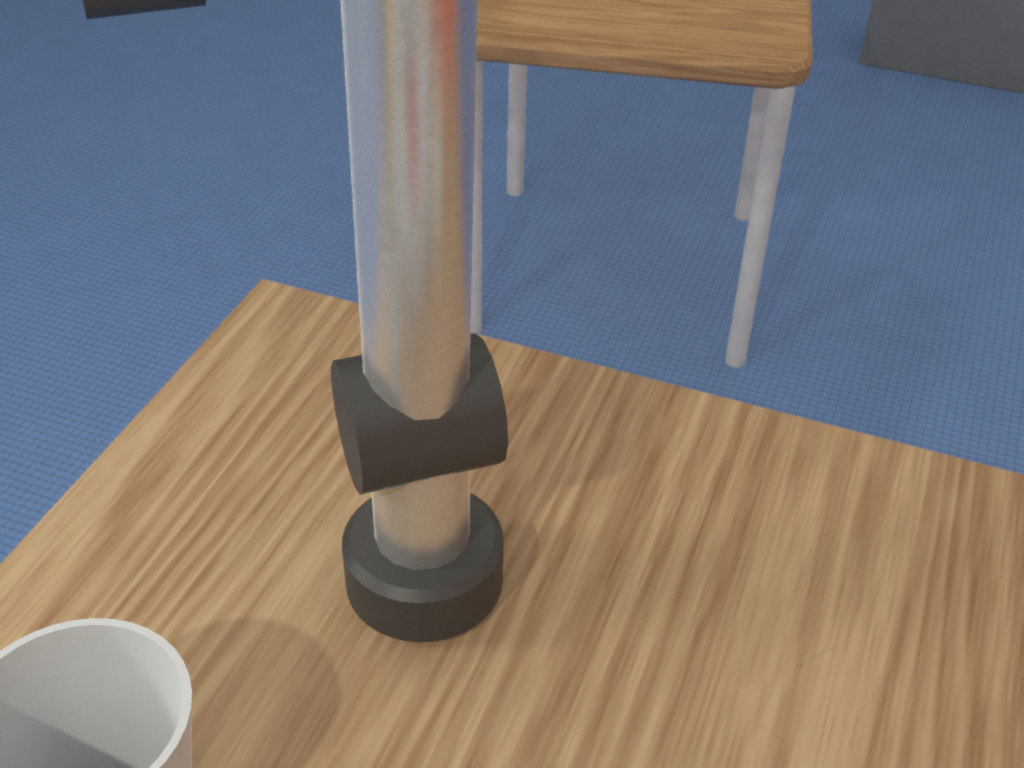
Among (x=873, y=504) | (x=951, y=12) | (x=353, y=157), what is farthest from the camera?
(x=951, y=12)

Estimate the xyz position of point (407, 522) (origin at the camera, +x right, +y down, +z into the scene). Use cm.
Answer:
(-4.4, 5.8, 52.8)

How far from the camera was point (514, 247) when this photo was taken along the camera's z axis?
1984mm

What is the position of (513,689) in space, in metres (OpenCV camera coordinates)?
(0.001, 0.132, 0.542)

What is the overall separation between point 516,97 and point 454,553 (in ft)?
5.004

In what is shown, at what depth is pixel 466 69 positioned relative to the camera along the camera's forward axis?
15.44 inches

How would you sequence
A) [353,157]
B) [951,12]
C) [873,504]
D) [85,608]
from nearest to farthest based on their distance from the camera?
[353,157]
[85,608]
[873,504]
[951,12]

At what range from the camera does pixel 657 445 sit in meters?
0.659

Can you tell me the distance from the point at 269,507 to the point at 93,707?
0.523ft

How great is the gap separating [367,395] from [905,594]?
27.6 centimetres

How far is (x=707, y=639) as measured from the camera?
56.4 centimetres

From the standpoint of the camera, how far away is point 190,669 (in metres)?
0.547

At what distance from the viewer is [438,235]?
427mm

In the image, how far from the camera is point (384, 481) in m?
0.497

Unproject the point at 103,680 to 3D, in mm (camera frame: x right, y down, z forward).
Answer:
(-154, 112, 473)

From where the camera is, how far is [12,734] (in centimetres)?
45.9

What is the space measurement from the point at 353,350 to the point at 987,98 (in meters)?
2.017

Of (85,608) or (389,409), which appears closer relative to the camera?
(389,409)

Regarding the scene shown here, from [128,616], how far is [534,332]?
4.211 feet

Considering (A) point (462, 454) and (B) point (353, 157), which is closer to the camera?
(B) point (353, 157)

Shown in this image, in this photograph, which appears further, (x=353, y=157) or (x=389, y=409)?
(x=389, y=409)

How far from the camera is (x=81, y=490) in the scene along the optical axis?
2.056ft

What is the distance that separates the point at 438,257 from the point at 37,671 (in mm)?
212
